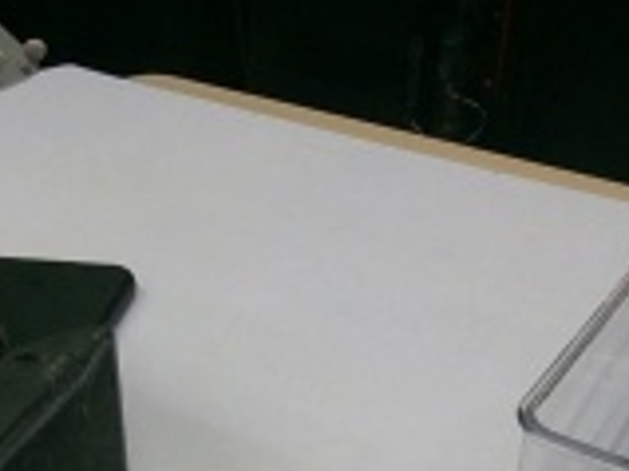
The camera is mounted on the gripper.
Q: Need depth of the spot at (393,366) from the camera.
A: 329 millimetres.
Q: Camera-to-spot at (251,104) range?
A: 744 millimetres.
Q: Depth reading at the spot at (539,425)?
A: 169 millimetres.
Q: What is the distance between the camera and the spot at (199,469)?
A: 270 millimetres.
